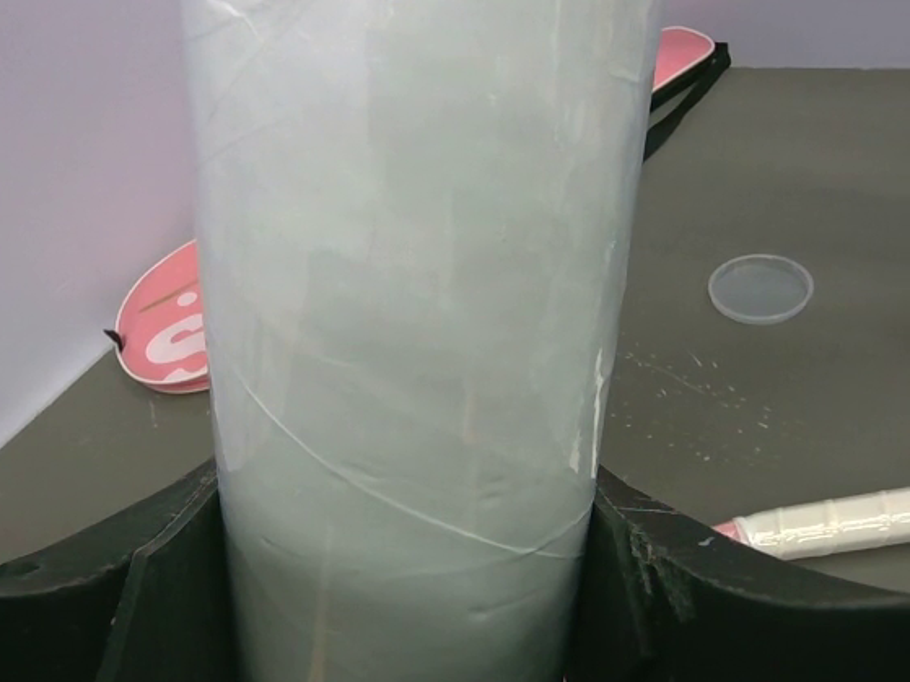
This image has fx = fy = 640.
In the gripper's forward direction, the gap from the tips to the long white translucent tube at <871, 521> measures 65 millimeters.
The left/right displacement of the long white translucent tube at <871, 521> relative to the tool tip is 236 millimeters to the right.
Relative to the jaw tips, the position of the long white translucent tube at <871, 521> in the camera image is lower.
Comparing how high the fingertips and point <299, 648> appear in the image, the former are higher.
